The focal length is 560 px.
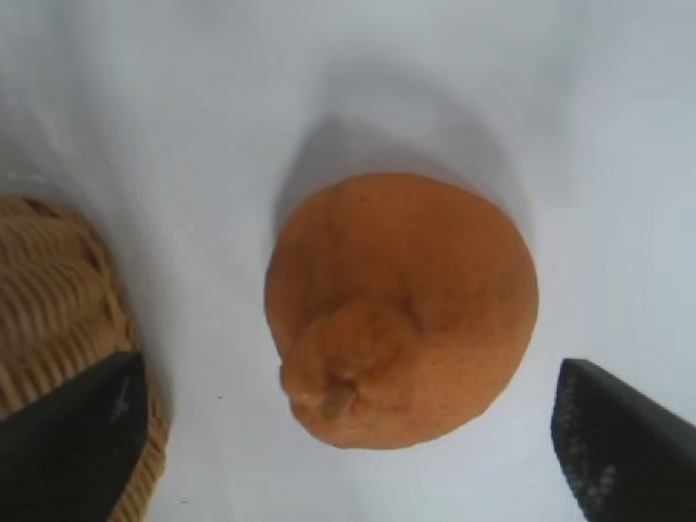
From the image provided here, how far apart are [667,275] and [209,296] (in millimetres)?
158

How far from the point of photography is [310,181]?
0.620 ft

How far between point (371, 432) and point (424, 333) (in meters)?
0.03

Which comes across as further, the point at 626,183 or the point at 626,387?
the point at 626,183

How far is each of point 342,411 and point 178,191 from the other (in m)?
0.11

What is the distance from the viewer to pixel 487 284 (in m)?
0.14

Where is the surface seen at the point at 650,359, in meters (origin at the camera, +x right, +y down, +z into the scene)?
(0.094, 0.035, 0.176)

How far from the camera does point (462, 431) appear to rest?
205 millimetres

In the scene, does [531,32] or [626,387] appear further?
[531,32]

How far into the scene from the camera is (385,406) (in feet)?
0.42

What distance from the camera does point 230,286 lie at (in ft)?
0.70

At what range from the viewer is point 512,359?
0.16m

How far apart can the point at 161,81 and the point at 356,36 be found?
0.07 m

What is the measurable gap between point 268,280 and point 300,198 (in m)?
0.03

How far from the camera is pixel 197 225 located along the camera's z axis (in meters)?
0.21

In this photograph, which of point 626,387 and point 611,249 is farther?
point 611,249

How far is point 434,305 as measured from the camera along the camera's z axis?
138 mm

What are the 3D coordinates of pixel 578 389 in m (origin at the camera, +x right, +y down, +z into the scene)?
(0.045, 0.028, 0.111)

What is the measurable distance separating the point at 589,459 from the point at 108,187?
0.606 feet

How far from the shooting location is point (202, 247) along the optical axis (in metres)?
0.21

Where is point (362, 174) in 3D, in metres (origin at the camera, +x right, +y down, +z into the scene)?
(0.004, -0.024, 0.183)
